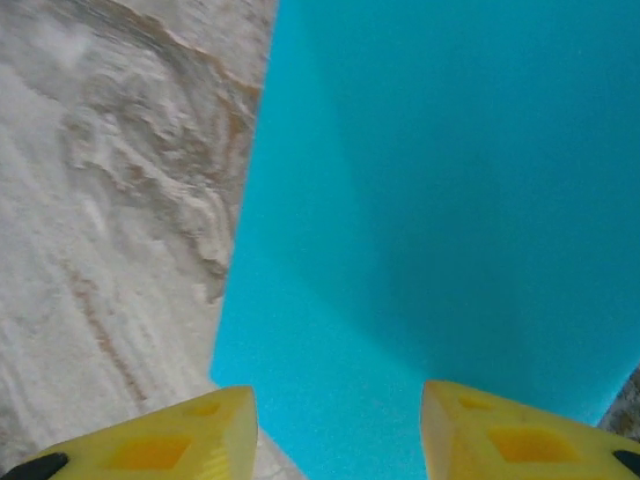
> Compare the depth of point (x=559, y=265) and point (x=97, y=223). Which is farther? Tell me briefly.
Point (x=97, y=223) is deeper.
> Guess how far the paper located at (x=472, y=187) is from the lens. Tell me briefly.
8.6 cm from the camera.
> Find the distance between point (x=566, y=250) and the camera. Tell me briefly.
Point (x=566, y=250) sits about 7.8 cm away.
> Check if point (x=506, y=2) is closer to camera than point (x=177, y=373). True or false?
true
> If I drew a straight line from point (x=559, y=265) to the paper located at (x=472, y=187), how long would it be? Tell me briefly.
About 2.1 cm, straight-line.
